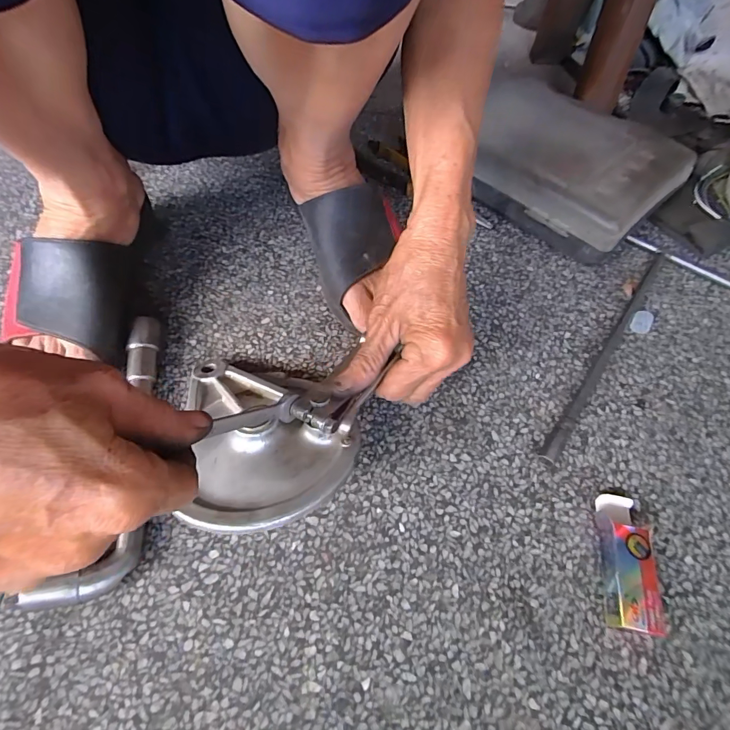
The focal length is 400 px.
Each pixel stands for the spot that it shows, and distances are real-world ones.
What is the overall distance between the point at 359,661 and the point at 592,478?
0.701 ft

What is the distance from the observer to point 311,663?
0.25 metres

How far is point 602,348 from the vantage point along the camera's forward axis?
0.37 metres

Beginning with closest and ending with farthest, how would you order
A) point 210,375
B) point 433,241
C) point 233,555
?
point 433,241 → point 233,555 → point 210,375

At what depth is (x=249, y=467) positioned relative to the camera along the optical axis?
0.824ft

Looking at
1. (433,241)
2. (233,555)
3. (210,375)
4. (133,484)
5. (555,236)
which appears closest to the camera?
(133,484)

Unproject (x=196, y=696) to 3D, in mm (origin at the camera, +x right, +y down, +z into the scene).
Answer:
(-100, 197, 240)

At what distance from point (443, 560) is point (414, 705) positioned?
0.08 meters

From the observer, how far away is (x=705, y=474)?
0.32 meters

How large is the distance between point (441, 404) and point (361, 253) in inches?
5.80

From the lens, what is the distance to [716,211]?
0.46 meters

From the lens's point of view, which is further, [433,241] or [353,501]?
[353,501]

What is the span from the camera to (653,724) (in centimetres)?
24.4

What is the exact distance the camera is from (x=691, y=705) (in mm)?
251

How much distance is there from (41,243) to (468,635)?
414mm

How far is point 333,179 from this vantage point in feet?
1.13

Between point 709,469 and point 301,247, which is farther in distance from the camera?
point 301,247

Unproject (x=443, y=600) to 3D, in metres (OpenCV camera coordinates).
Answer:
(0.053, 0.157, 0.270)

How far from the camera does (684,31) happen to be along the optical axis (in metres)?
0.58

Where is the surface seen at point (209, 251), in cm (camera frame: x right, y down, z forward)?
(-16.2, -11.8, 42.0)

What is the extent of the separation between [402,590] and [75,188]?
0.36 meters

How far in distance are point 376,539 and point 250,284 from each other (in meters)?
0.26

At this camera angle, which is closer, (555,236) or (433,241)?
(433,241)
